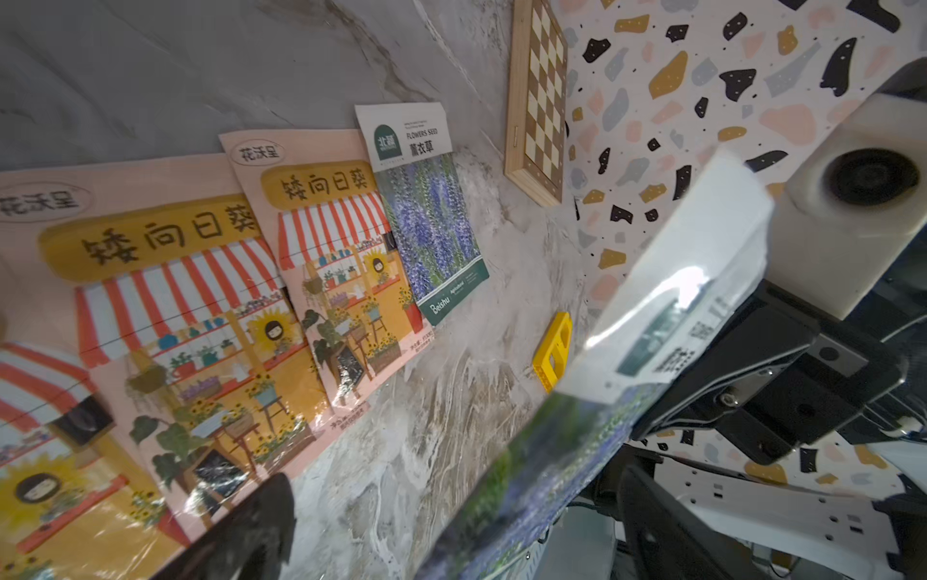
Is the checkerboard near (539, 122) leftward or rightward of the gripper?
Right.
Where's the packet near (304, 174) relative to the claw, left or right?
Left.
In the gripper's own coordinates, how far up or down is the checkerboard near (539, 122) from its approach axis?
Up: 9.3 cm.
What forward distance along the gripper's axis separates the fingertips from the packet near (304, 174)?
15.5 cm.
What distance along the pointing axis separates the jaws from the checkerboard near (539, 122)?
40.2 cm.
